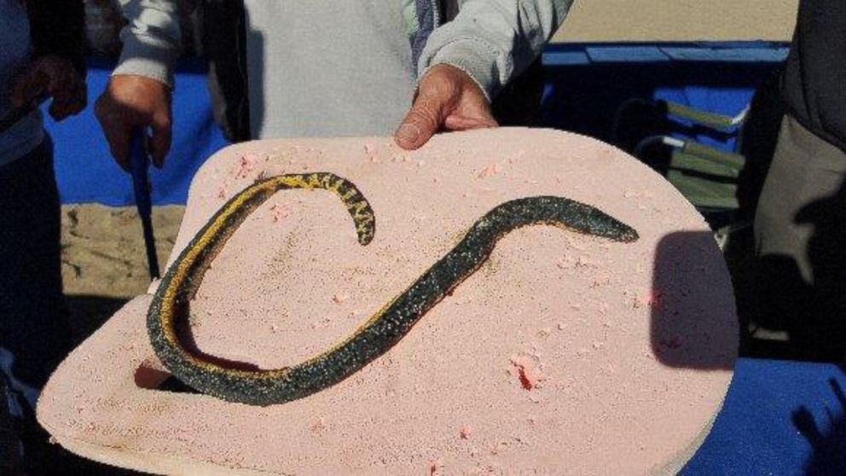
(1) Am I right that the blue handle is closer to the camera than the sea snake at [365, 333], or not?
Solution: No.
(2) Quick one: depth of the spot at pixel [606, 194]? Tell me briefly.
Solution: I'd estimate 1.034 m.
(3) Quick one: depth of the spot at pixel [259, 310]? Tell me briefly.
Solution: Depth: 1.031 m.
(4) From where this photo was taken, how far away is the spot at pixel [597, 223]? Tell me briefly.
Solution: I'd say 1.009 m.
